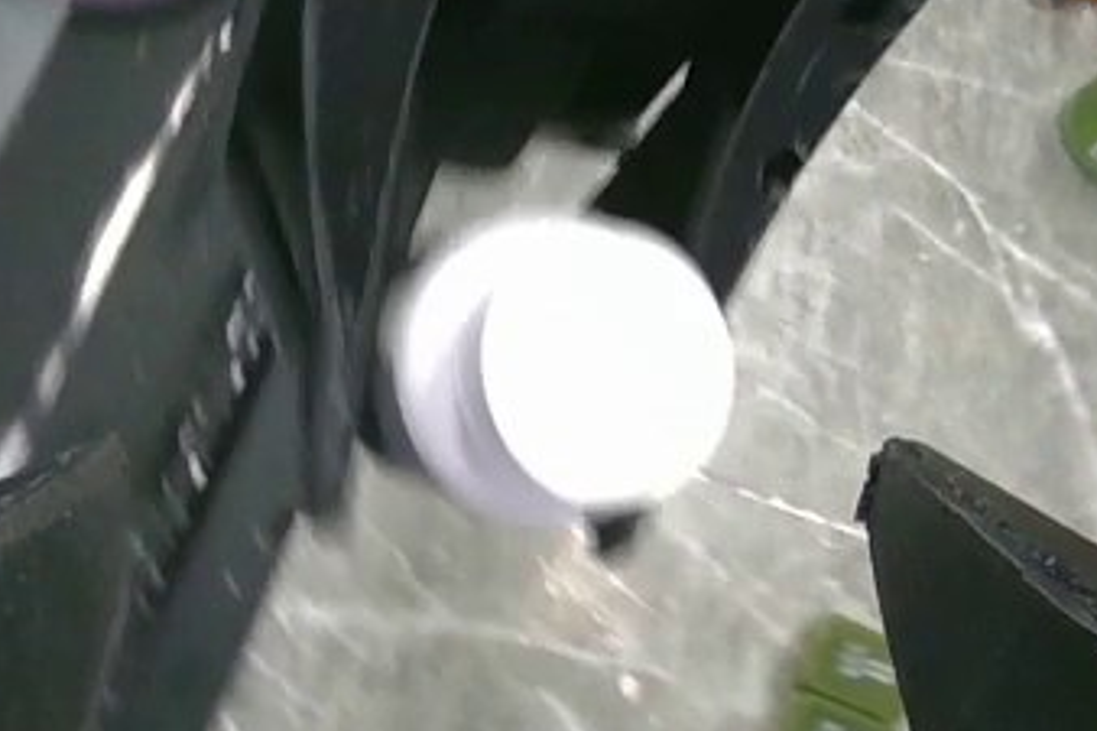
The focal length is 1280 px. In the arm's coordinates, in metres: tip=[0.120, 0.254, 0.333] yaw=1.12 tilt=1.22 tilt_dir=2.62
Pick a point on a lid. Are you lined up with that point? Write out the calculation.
Lid: pixel (608, 355)
Where the gripper would land if it went straight down: (370, 667)
Gap right in the picture ~ 0.019 m
Gap up in the picture ~ 0.023 m
Picture right, in the arm's axes = (cos(yaw), sin(yaw)) = (cos(1.12), sin(1.12)) = (0.436, 0.900)
Picture up, in the arm's axes = (-sin(yaw), cos(yaw)) = (-0.900, 0.436)
Move = gap right * picture right + gap up * picture up = 0.019 * (0.436, 0.900) + 0.023 * (-0.900, 0.436) = (-0.012, 0.027) m
Target = tip + move = (0.120, 0.254) + (-0.012, 0.027) = (0.108, 0.281) m
Distance to move = sqrt((-0.012)**2 + 0.027**2) = 0.030 m
Lined up (within 0.02 m)? 0.030 >= 0.02, so no
